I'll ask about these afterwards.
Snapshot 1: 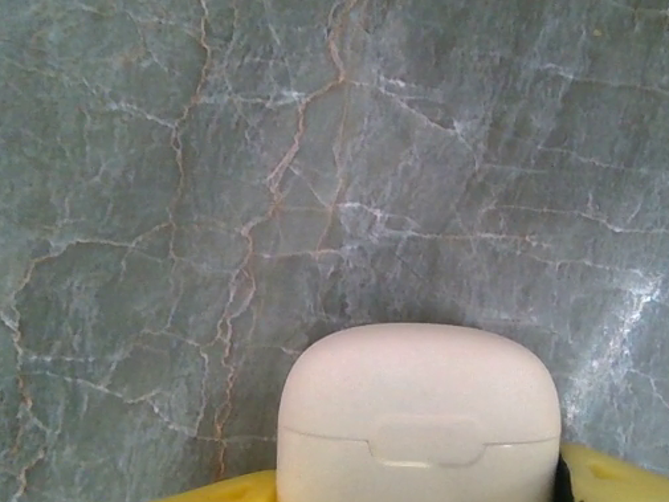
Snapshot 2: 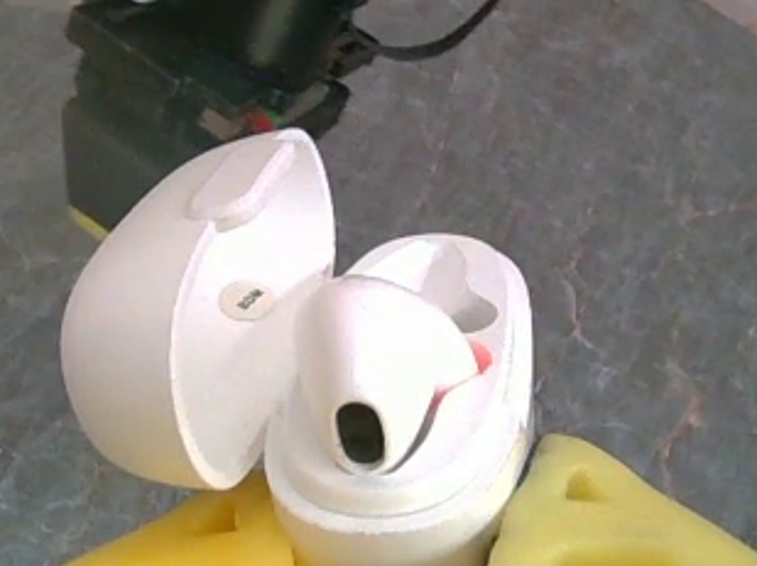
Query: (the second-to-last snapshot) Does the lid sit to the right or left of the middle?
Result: right
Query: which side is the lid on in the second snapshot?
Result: left
